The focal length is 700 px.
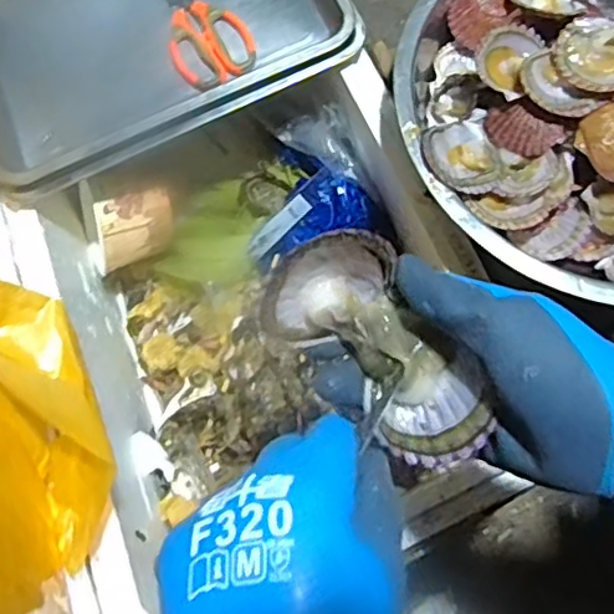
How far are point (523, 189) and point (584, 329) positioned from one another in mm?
249

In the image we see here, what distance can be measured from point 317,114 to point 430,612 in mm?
532

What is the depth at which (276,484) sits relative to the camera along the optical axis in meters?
0.33

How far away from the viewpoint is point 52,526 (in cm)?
60.1

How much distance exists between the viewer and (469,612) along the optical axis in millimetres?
844

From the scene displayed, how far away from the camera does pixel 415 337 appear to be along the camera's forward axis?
1.272 feet

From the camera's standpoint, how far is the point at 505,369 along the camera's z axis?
0.34 m

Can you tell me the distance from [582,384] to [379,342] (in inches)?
4.09

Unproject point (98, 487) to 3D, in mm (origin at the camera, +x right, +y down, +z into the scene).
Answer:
(-155, 125, 578)

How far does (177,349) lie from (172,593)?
0.53 metres

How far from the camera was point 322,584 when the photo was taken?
0.32 meters

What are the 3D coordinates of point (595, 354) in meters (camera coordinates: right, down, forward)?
(0.136, 0.019, 0.343)

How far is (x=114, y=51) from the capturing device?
2.316 feet

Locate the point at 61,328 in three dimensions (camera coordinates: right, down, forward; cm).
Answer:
(-17.5, 0.9, 52.4)

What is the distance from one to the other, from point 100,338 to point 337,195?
287 millimetres

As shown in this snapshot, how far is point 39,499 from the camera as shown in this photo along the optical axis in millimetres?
585

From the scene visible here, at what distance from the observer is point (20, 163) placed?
680 mm
